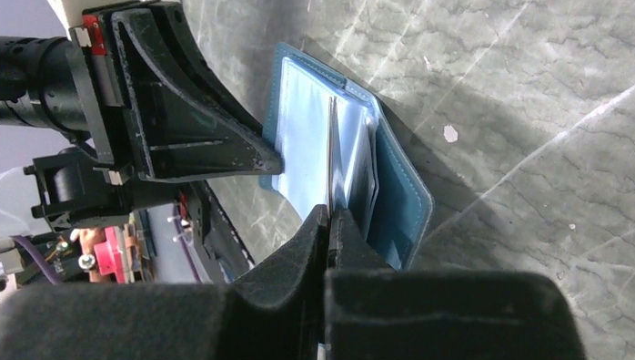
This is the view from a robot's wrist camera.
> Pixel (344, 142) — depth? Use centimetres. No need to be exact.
19 cm
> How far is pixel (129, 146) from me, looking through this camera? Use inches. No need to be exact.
10 in
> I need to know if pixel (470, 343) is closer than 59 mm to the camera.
Yes
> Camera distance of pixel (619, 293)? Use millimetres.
112 mm
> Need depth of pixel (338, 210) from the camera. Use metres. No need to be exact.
0.14 m
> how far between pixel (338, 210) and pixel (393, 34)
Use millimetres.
84 mm
